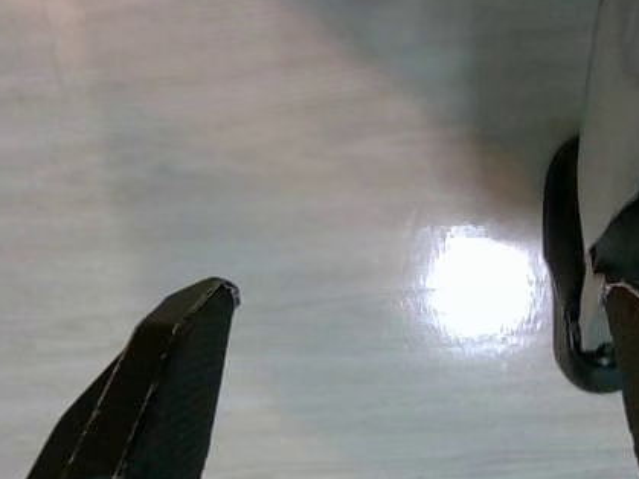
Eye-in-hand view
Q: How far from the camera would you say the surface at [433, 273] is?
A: 48cm
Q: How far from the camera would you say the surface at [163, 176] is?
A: 50cm
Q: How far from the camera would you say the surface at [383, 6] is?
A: 43cm
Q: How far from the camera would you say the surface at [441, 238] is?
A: 48cm
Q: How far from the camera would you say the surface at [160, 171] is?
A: 50cm
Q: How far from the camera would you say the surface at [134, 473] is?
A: 7cm
